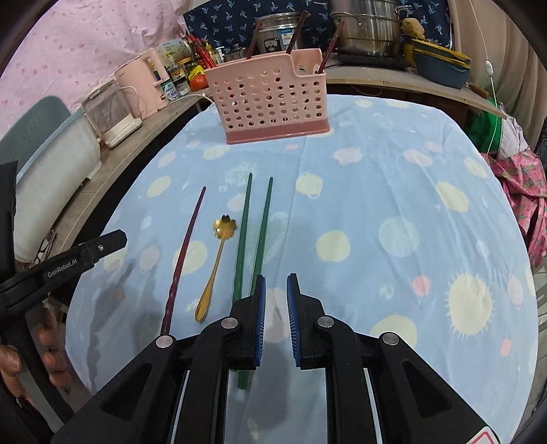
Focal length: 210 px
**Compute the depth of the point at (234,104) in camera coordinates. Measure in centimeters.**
Roughly 29.6 centimeters.

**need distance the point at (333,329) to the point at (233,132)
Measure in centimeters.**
The distance is about 35.1 centimeters.

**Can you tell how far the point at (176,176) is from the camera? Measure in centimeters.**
Roughly 32.9 centimeters.

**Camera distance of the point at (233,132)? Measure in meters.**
Its depth is about 0.339 meters.

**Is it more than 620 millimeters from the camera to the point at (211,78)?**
No

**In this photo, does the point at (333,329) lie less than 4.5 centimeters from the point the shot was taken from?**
No

